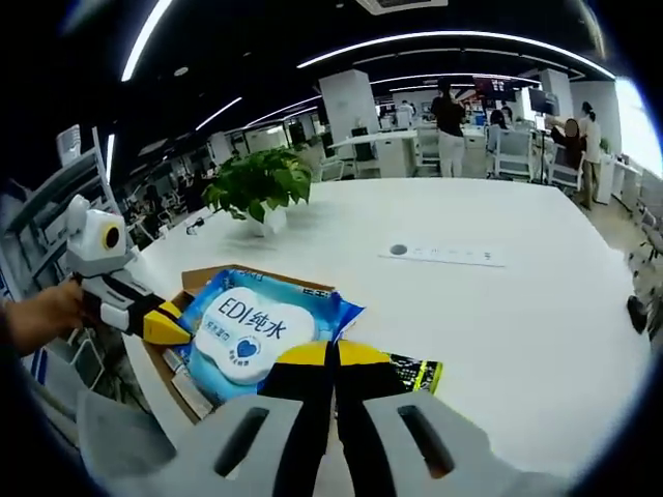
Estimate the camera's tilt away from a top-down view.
about 59°
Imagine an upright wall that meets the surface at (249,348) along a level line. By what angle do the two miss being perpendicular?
about 12°
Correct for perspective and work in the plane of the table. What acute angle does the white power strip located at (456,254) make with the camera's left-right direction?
about 24°
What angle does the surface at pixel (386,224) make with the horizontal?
about 0°
